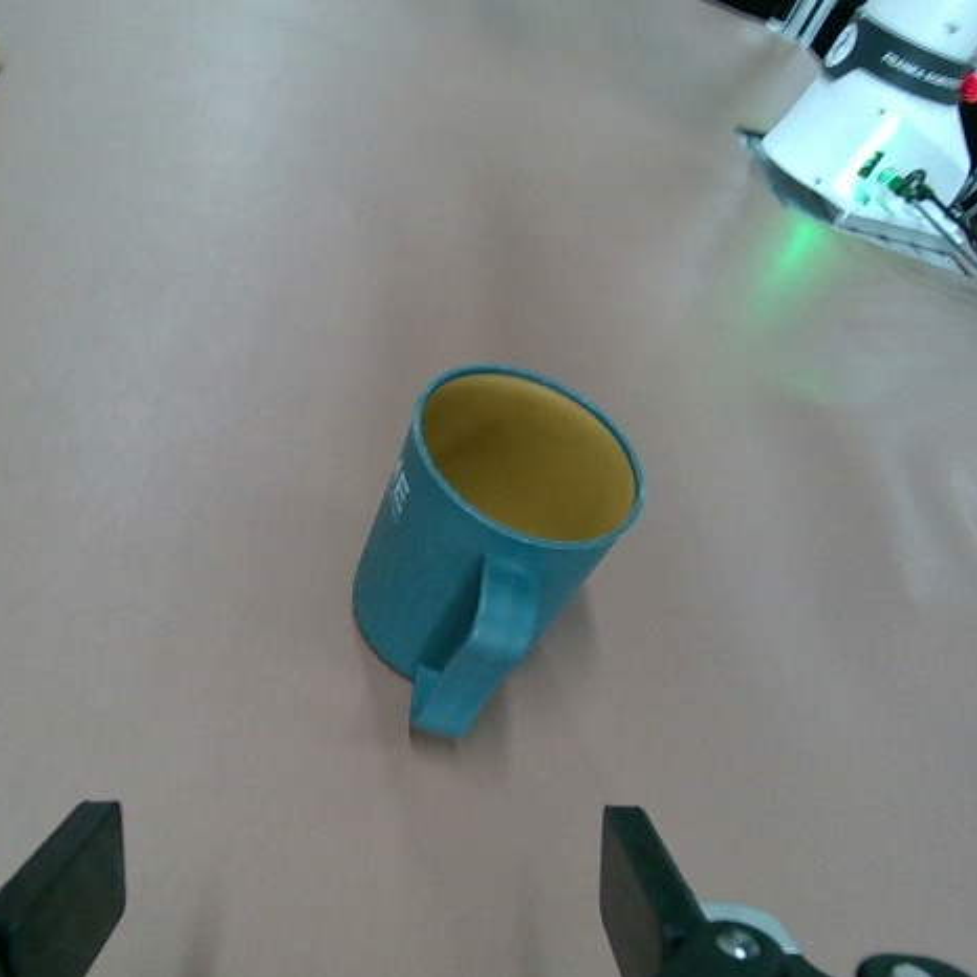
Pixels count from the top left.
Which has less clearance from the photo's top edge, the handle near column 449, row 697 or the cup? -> the cup
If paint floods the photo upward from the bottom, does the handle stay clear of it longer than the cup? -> no
